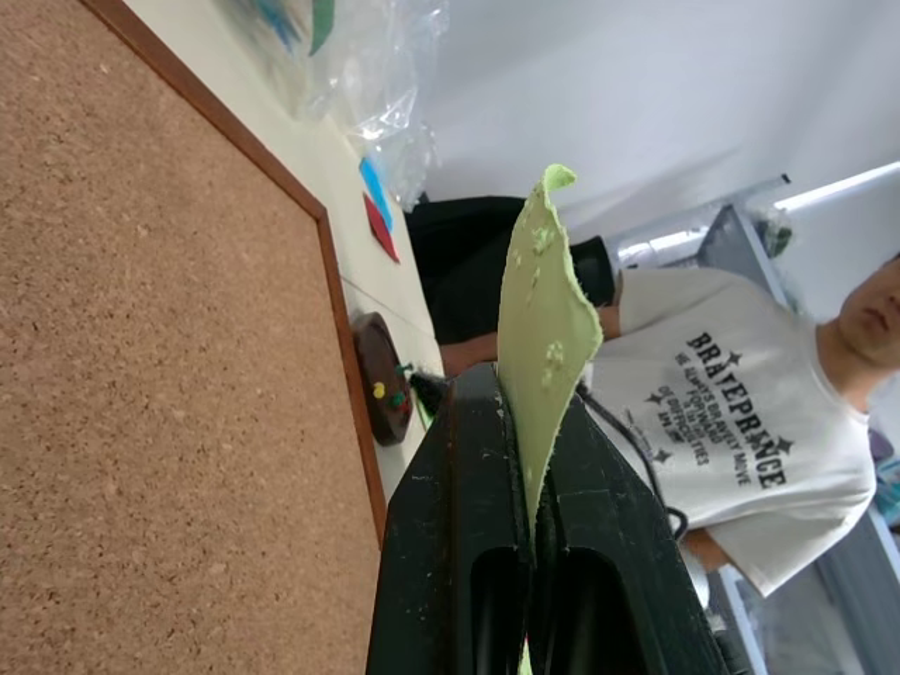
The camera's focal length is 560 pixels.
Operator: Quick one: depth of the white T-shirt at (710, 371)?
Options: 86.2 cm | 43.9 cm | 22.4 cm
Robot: 86.2 cm
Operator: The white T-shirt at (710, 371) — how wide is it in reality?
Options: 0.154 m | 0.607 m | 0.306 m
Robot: 0.306 m
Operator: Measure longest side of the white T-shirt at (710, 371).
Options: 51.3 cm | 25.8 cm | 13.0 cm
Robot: 51.3 cm
